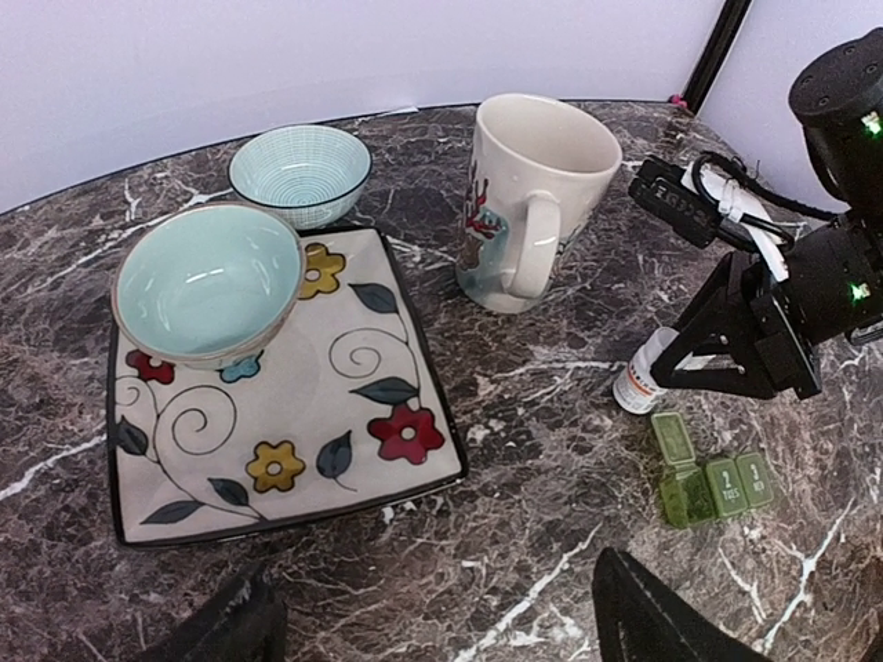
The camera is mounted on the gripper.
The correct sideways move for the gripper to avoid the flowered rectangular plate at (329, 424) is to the right.
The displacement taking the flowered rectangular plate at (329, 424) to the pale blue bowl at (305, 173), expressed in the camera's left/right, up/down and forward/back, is 2 inches to the left, 7 inches up and 4 inches forward.
